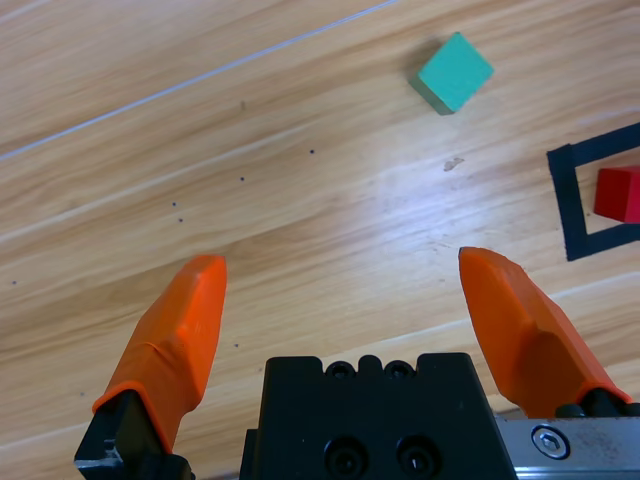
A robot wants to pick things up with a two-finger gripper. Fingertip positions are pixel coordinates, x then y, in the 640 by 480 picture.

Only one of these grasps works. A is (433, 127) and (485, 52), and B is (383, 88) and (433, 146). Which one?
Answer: A

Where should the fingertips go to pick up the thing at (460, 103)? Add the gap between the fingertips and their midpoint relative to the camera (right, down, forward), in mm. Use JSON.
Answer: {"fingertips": [[417, 50], [472, 106]], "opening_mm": 63, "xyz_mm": [101, -131, 311]}

